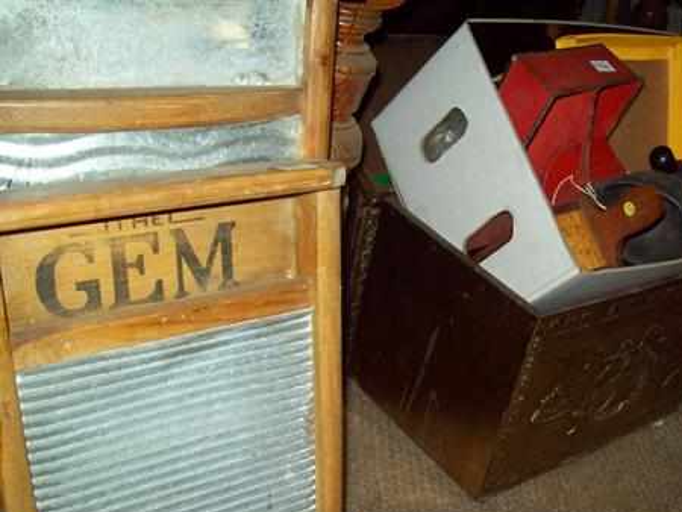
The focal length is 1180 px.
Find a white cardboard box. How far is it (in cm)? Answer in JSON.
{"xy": [509, 182], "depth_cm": 134.2}
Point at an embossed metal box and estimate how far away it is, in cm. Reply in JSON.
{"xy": [514, 355], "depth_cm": 138.3}
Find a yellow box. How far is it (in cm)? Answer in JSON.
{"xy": [656, 87], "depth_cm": 159.2}
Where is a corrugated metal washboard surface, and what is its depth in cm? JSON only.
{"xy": [175, 471], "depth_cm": 111.2}
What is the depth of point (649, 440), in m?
1.701
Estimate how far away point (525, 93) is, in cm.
142.2
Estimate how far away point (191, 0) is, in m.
1.025
